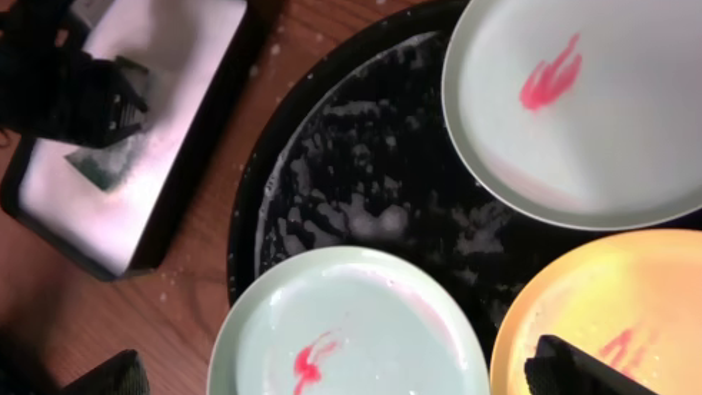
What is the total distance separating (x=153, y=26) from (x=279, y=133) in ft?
0.565

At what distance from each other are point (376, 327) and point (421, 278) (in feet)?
0.152

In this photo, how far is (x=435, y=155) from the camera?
0.335m

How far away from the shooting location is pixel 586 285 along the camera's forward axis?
0.282m

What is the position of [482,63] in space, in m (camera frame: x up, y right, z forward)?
(0.090, 0.089, 0.321)

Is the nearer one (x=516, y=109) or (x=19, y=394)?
(x=516, y=109)

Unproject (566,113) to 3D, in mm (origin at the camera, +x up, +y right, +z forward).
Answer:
(53, 137, 303)

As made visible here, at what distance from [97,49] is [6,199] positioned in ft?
0.567

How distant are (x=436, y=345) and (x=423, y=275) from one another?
0.152 ft

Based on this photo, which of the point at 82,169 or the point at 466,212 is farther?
the point at 82,169

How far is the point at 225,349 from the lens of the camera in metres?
0.330

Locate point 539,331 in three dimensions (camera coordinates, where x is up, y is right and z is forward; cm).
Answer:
(-8.2, 11.5, 28.6)

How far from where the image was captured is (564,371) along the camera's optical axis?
8.4cm

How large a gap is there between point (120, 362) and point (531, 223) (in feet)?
0.904

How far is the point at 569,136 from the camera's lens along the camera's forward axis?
30.2 centimetres

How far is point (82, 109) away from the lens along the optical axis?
1.048ft

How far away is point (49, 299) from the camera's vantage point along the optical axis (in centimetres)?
43.1

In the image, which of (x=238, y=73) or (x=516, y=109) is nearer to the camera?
(x=516, y=109)

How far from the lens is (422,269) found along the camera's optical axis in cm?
32.4

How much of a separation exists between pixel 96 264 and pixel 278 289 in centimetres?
18.3

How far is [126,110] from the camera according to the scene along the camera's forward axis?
1.168ft
